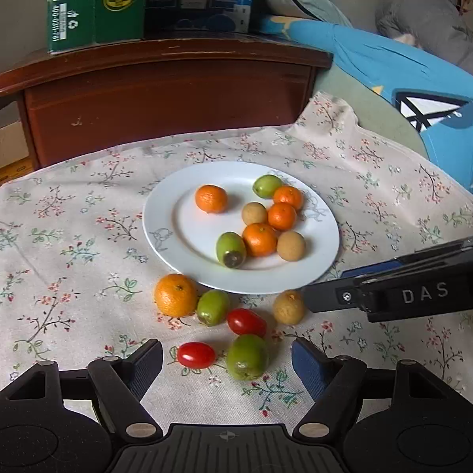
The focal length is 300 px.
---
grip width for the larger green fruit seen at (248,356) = 1.2 in
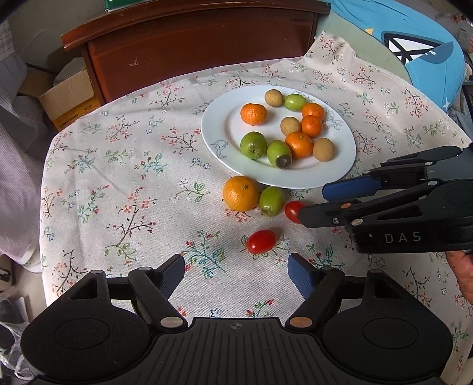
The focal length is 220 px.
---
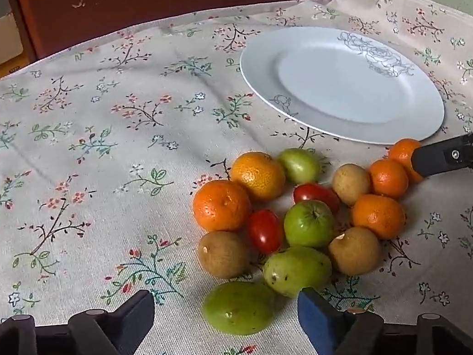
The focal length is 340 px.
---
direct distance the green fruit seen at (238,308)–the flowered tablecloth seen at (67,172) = 6.8 in
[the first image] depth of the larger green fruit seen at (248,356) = 7.6 in
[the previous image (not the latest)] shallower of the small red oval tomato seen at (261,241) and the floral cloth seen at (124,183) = the small red oval tomato
